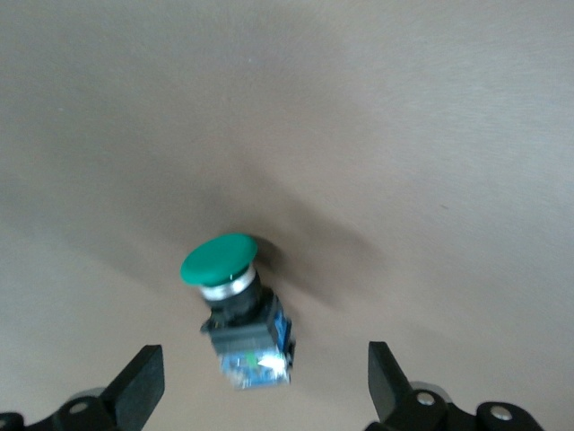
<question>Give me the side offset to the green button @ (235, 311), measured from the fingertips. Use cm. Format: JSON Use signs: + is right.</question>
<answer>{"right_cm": -1.7}</answer>
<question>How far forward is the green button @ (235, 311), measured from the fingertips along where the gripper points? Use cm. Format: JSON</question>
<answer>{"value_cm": 1.1}</answer>
